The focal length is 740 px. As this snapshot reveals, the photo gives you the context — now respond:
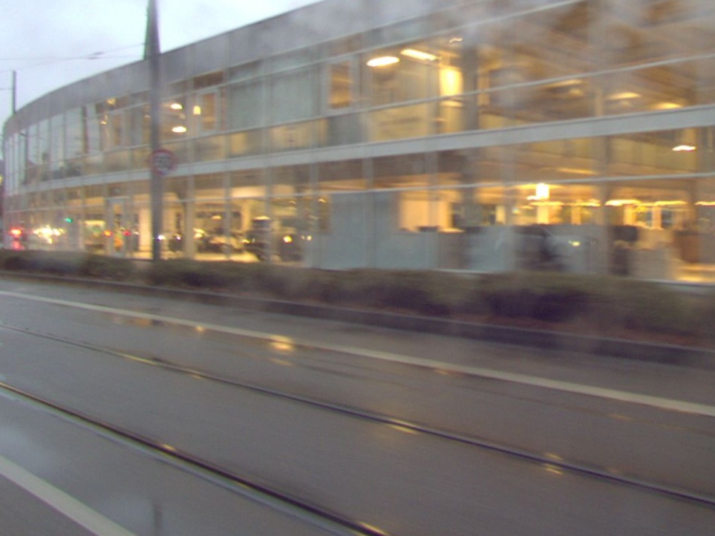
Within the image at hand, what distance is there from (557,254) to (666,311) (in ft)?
24.4

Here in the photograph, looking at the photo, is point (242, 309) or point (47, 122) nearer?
point (242, 309)

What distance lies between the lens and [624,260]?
1665 centimetres

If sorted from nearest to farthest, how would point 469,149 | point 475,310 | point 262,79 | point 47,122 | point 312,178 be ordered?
point 475,310 → point 469,149 → point 312,178 → point 262,79 → point 47,122

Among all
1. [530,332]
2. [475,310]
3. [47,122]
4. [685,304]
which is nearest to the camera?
[685,304]

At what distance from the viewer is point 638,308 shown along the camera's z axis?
8243mm

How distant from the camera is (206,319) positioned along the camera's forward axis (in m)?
12.6

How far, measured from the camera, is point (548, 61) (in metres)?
19.6

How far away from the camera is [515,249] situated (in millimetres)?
15329

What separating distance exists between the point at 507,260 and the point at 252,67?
35.0ft

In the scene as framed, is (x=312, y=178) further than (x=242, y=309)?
Yes

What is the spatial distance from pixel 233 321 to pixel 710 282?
7.94 metres

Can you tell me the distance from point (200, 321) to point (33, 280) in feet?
34.9

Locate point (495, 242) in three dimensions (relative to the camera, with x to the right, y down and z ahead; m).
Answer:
(2.99, -0.53, 15.78)

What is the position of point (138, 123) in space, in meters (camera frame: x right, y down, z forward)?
(-7.87, -5.14, 27.89)

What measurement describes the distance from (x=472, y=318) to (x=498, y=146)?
20.5 ft

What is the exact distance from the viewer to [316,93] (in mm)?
19911

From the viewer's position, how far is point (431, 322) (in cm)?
1026

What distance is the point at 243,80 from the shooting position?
2276 centimetres

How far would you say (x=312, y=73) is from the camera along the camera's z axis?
19894 mm

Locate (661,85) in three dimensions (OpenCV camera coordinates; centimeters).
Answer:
(1041, -604, 2394)

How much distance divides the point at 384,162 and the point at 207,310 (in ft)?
22.8

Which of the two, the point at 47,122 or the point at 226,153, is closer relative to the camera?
the point at 226,153
